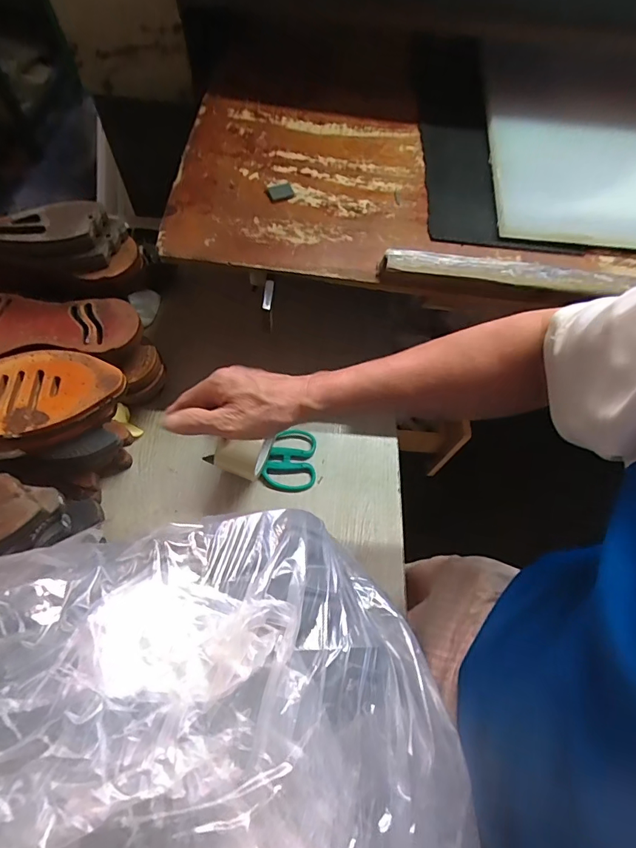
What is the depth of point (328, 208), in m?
0.572
